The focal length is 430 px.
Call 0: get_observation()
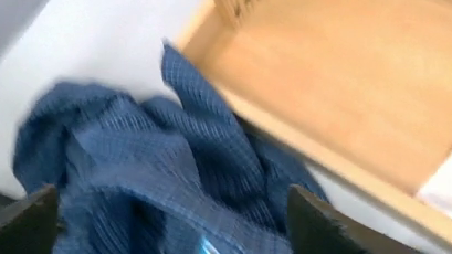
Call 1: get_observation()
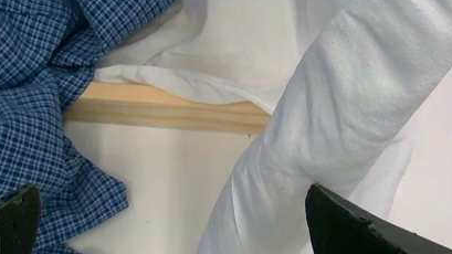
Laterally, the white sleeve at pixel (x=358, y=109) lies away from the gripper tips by 5.7 centimeters right.
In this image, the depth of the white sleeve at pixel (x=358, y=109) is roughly 12.9 centimeters.
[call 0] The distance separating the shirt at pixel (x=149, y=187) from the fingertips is 15.0 centimeters.
